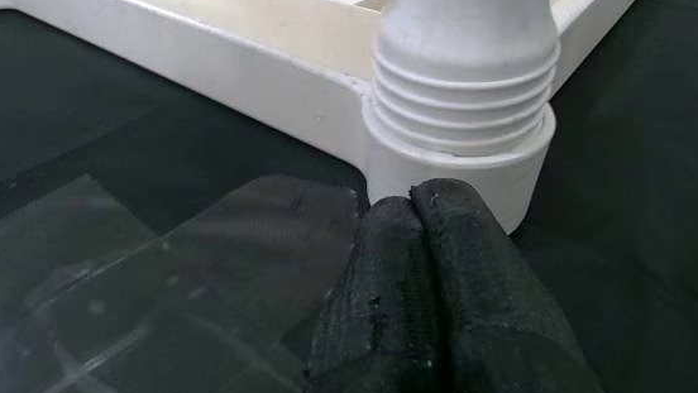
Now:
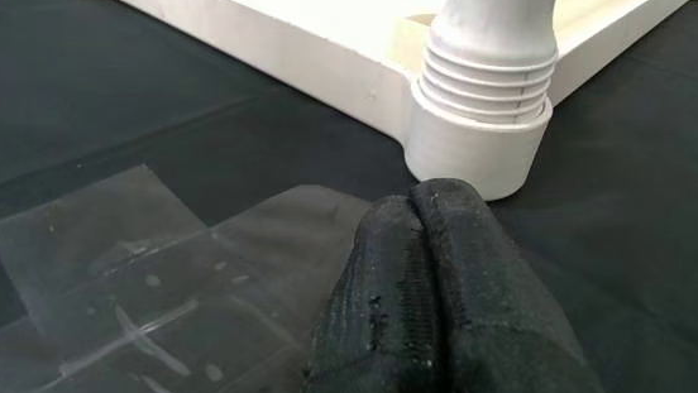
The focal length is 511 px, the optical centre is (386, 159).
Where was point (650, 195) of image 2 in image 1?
[644, 140]
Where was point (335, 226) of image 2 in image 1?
[300, 219]
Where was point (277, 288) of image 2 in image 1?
[237, 299]
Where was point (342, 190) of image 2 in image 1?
[305, 176]
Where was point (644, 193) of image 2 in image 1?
[637, 140]
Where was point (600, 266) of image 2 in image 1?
[595, 227]
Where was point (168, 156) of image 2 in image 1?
[112, 161]
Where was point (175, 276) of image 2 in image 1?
[122, 298]
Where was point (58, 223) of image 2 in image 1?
out of view
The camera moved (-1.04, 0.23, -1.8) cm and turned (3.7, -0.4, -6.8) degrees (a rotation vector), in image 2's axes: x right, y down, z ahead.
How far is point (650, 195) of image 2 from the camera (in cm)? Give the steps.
Match in image 1: (644, 140)
Lens distortion: small
Corrected for the turn = (644, 140) rotated by (-3.7, 0.4, 6.8) degrees = (647, 204)
Parallax in y = 204 - 195 = 9 px, too small to triangulate
Depth by eye ≈ 20.5 cm
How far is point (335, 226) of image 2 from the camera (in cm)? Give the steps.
Match in image 1: (300, 219)
Lens distortion: small
Corrected for the turn = (300, 219) rotated by (-3.7, 0.4, 6.8) degrees = (294, 242)
Parallax in x = 294 - 335 = -41 px
Pixels from centre = 294 - 386 = -92 px
Depth = (focal length × move right - pixels from centre × move ahead) / parallax = (511 × (-1.04) - (-92) × (-1.8)) / (-41) = (-531.44 - 165.6) / (-41) = -697.04 / (-41) = 17.0 cm
